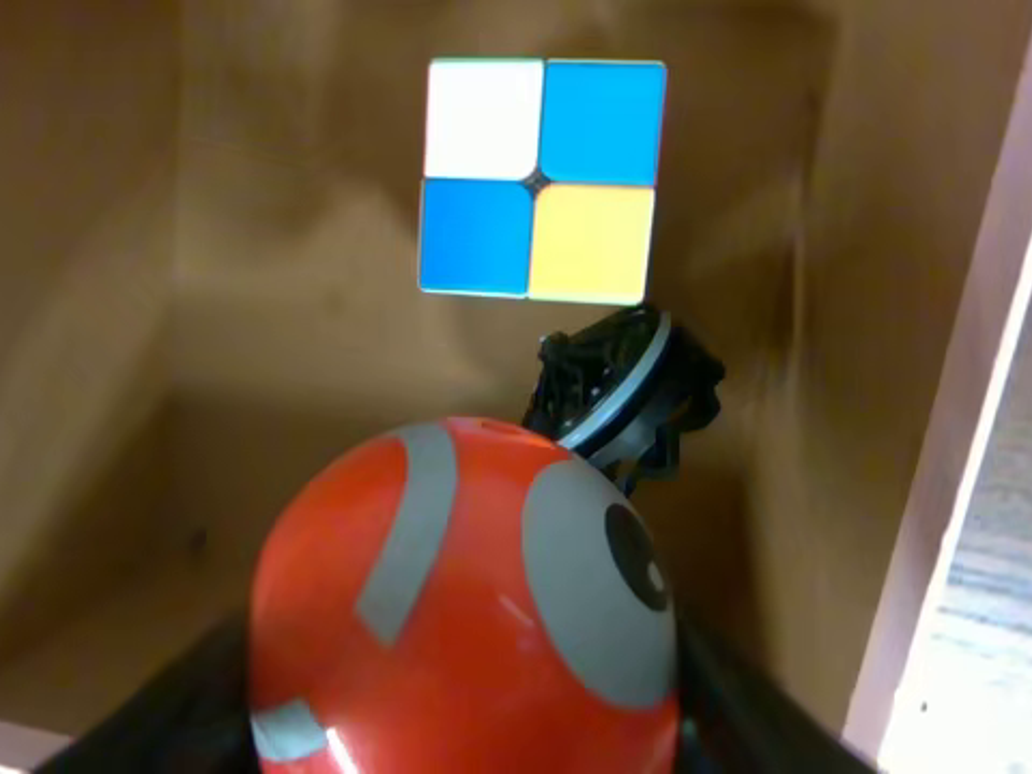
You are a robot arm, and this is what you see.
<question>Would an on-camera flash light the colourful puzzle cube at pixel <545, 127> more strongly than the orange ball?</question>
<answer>no</answer>
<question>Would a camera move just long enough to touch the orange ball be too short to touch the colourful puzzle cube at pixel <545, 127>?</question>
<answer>yes</answer>
